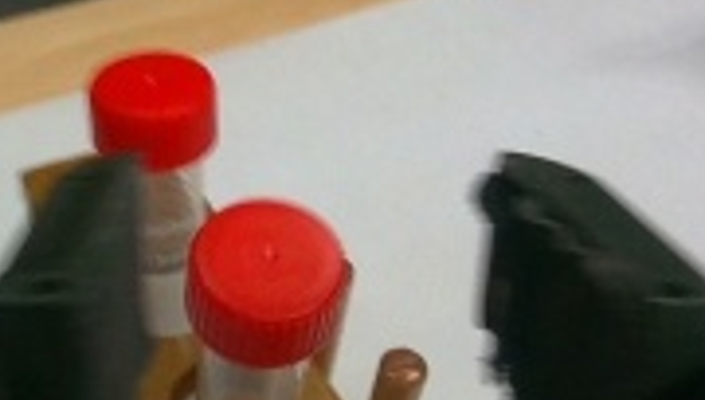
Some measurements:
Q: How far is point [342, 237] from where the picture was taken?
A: 11.9 in
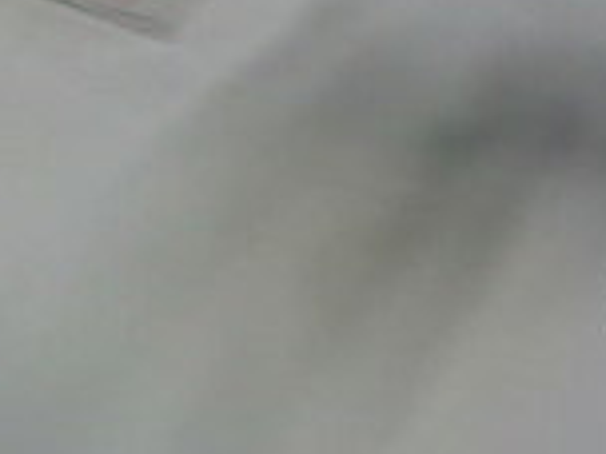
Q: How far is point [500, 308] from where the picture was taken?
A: 13.1 in
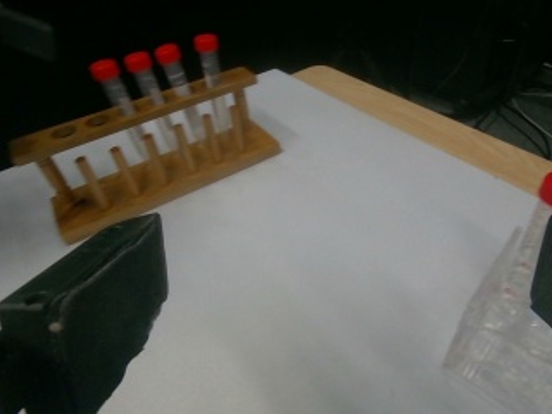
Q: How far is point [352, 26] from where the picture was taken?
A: 59.2 in
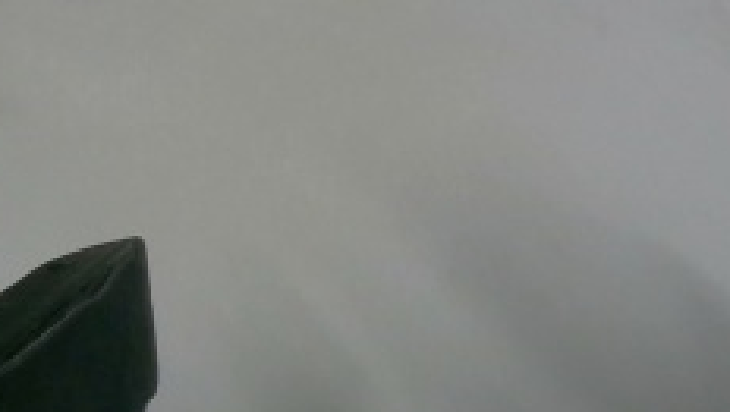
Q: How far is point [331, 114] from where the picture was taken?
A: 7.8 in
